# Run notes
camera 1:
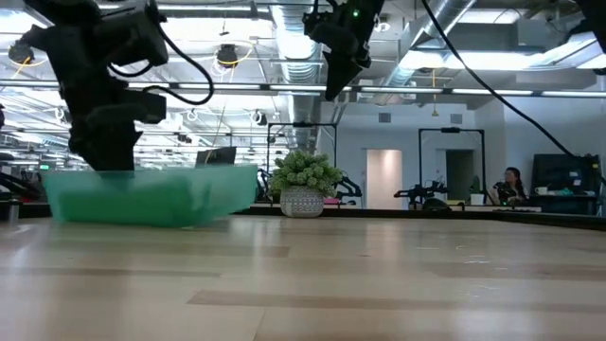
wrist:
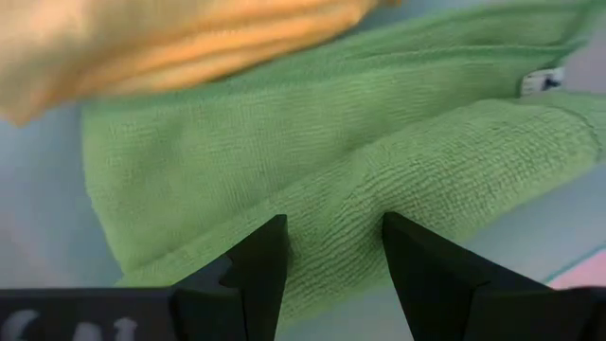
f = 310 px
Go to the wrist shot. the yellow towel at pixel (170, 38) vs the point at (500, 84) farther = The point at (500, 84)
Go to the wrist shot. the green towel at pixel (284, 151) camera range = 13.6 cm
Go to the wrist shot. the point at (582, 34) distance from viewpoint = 14.3 cm
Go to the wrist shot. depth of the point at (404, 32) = 13.4 cm
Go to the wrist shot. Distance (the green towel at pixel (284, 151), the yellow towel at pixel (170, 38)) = 6.3 cm
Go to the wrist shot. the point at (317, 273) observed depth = 10.5 cm
